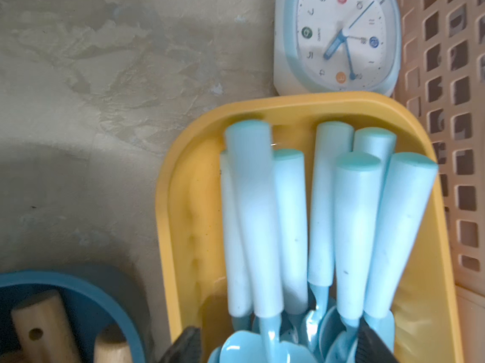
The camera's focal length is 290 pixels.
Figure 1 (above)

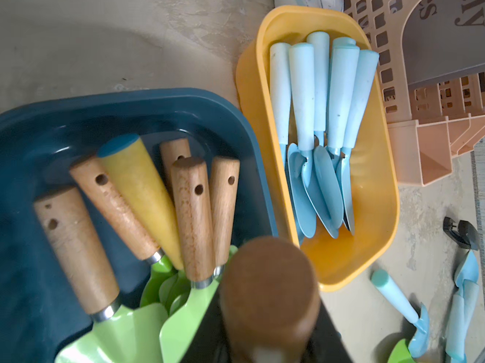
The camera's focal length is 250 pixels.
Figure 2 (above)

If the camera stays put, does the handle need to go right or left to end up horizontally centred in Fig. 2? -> Right
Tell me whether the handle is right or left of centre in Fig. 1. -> Right
